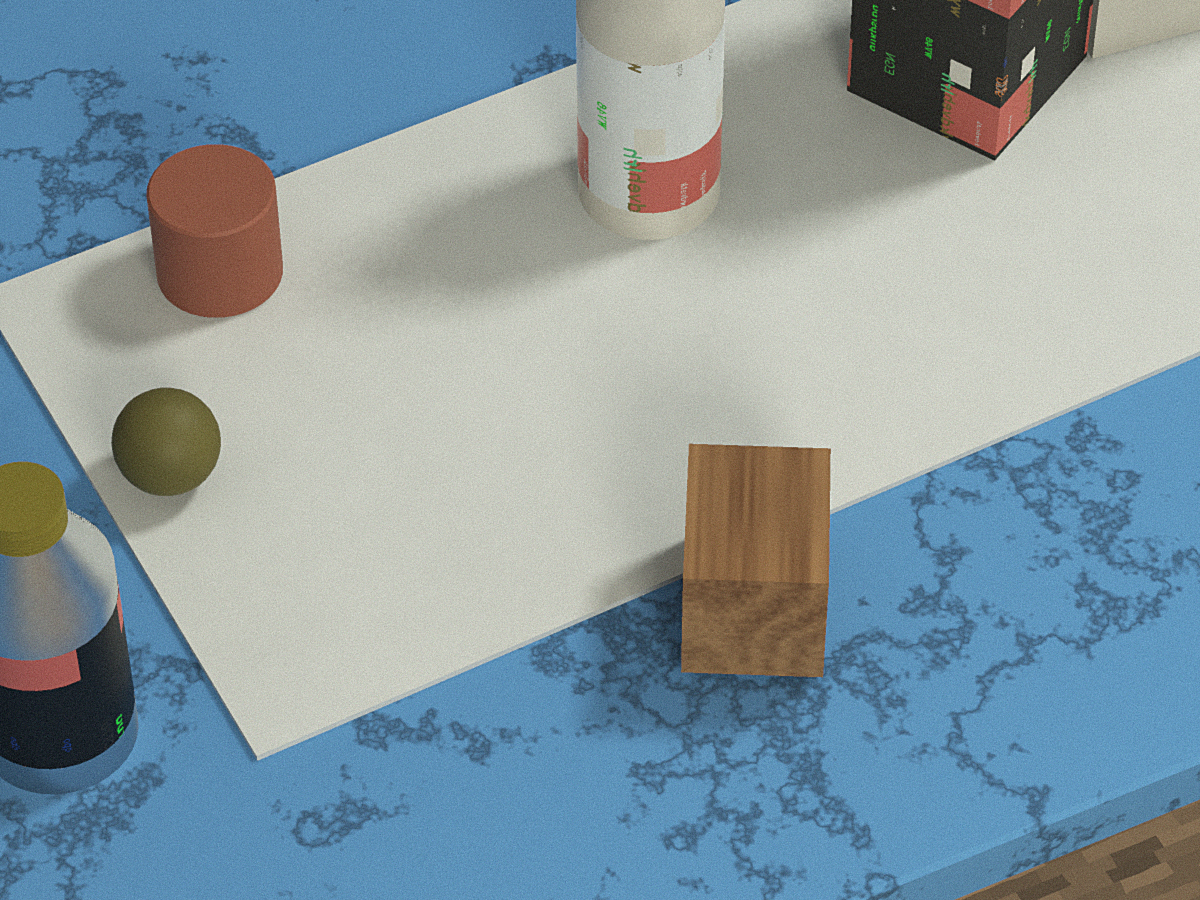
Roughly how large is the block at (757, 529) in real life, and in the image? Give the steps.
Physical size ≈ 8.1 cm
Edges: (752, 674), (760, 446)
Size in pixels = √((760 − 752)² + (674 − 446)²) = 228 px
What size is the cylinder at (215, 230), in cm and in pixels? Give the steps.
Physical size ≈ 6.5 cm
Edges: (205, 145), (226, 316)
Size in pixels = √((226 − 205)² + (316 − 145)²) = 172 px
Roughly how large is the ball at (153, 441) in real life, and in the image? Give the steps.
Physical size ≈ 3.9 cm
Edges: (111, 441), (220, 441)
Size in pixels = 220 − 111 = 109 px
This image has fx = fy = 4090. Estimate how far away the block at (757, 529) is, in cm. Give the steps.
Depth = focal length × physical size ÷ size in pixels = 4090 × 8.1 ÷ 228 = 145.3 cm
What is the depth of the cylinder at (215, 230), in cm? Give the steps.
Depth = focal length × physical size ÷ size in pixels = 4090 × 6.5 ÷ 172 = 154.6 cm
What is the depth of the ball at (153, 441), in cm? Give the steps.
Depth = focal length × physical size ÷ size in pixels = 4090 × 3.9 ÷ 109 = 146.3 cm
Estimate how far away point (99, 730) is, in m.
1.401
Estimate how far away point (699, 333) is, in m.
1.551
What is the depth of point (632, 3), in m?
1.495
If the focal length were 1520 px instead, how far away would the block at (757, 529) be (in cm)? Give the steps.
Depth = focal length × physical size ÷ size in pixels = 1520 × 8.1 ÷ 228 = 54.0 cm
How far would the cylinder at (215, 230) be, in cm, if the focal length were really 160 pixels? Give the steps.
Depth = focal length × physical size ÷ size in pixels = 160 × 6.5 ÷ 172 = 6.0 cm
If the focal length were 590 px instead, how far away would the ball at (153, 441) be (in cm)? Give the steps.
Depth = focal length × physical size ÷ size in pixels = 590 × 3.9 ÷ 109 = 21.1 cm
